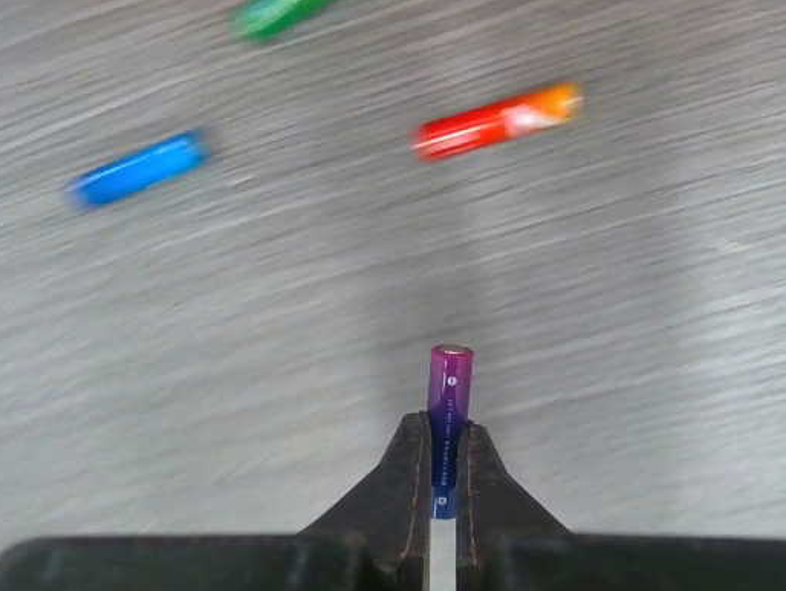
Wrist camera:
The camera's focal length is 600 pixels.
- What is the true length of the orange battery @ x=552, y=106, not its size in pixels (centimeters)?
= 4.8
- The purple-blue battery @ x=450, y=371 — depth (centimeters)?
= 14.0
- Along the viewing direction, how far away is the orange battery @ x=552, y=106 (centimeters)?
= 15.8
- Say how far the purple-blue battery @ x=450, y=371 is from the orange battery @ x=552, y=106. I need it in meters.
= 0.077
